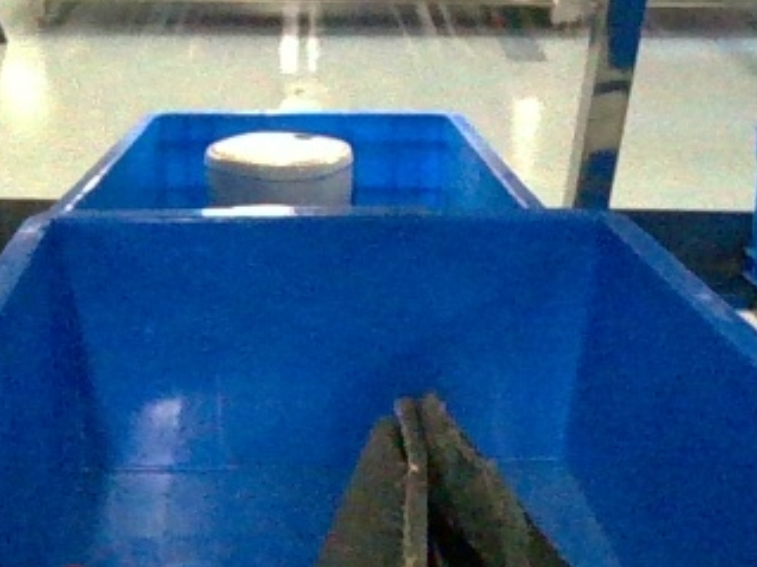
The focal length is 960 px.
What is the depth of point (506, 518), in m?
0.081
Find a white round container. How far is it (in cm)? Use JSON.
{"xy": [278, 164], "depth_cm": 89.4}
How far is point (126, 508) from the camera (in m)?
0.581
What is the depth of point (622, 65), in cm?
93.4
